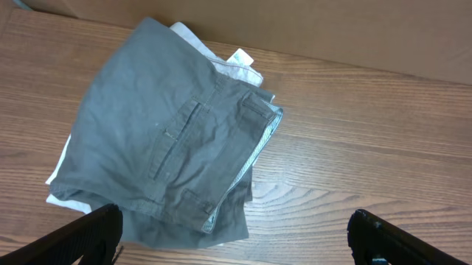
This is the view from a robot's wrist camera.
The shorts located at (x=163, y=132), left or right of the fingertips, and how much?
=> I'd say 10.2 centimeters left.
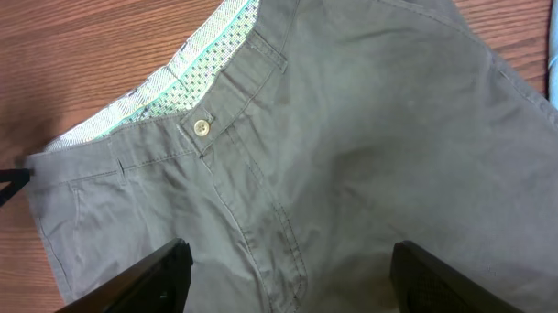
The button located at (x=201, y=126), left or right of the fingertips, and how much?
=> I'd say 8.3 centimeters left.
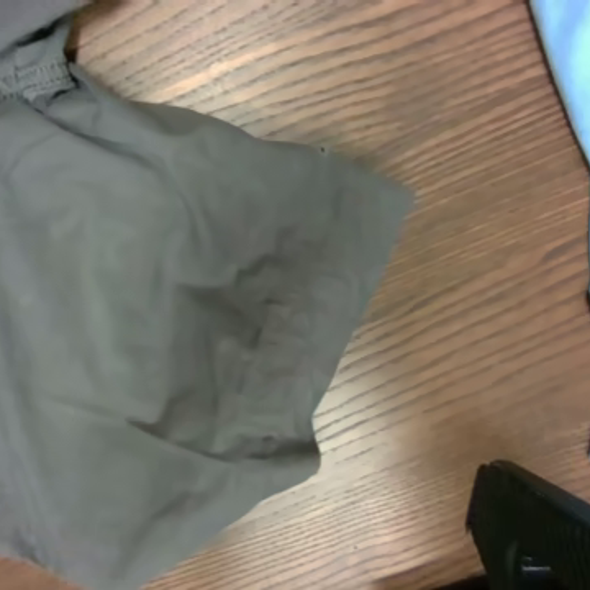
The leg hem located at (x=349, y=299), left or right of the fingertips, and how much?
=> I'd say 7.4 centimeters right.
